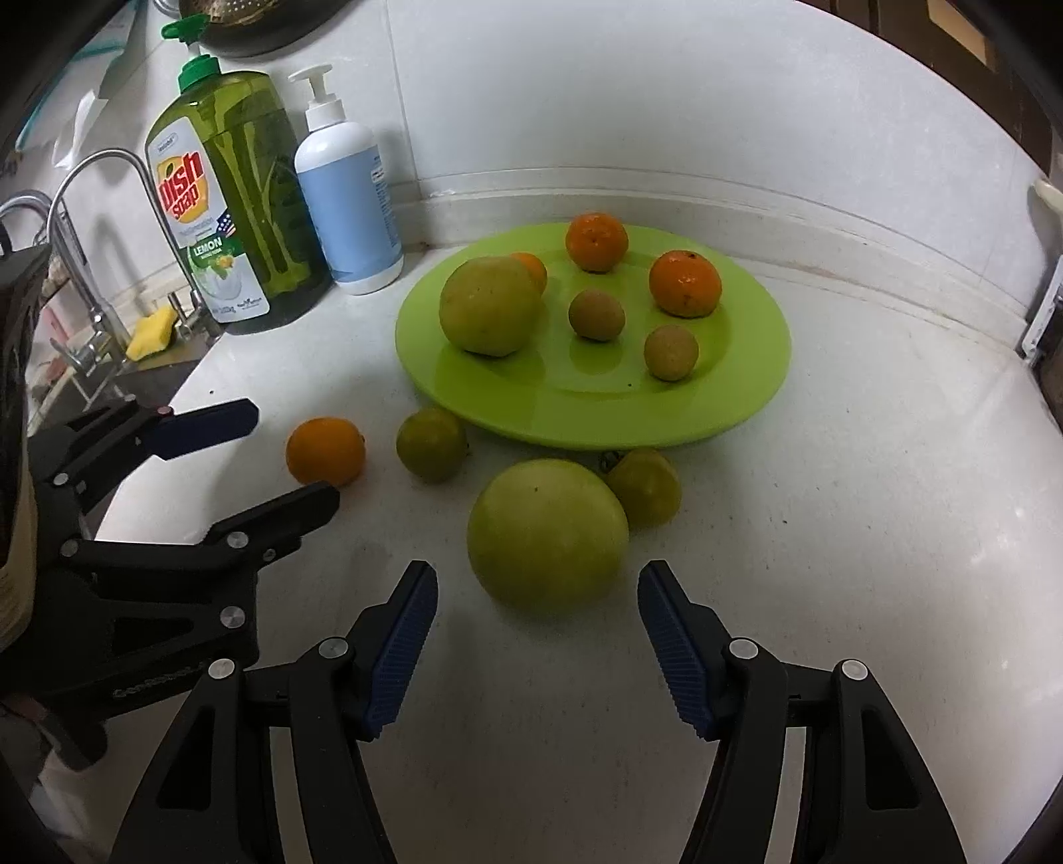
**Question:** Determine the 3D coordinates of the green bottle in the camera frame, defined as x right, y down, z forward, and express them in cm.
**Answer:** [-21.4, -15.7, 18.8]

